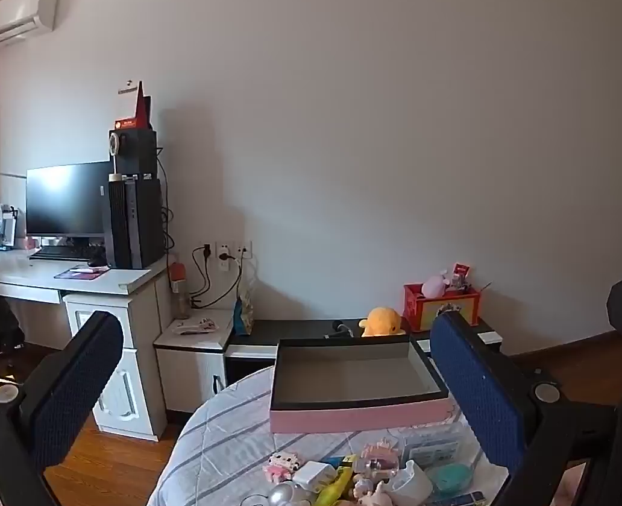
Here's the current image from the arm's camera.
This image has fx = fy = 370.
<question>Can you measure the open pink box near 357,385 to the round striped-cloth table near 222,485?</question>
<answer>Estimated: 0.33 meters.</answer>
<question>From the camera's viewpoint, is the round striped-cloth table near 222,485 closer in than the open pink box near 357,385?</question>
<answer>Yes.</answer>
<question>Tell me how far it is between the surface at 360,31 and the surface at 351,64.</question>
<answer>Around 0.18 meters.</answer>
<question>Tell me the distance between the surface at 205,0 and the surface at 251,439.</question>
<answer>Approximately 1.89 meters.</answer>
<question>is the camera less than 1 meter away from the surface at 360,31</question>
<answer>No.</answer>
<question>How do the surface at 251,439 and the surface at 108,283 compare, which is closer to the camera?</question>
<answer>Looks like the surface at 251,439.</answer>
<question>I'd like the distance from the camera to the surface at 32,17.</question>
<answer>Close to 1.32 meters.</answer>
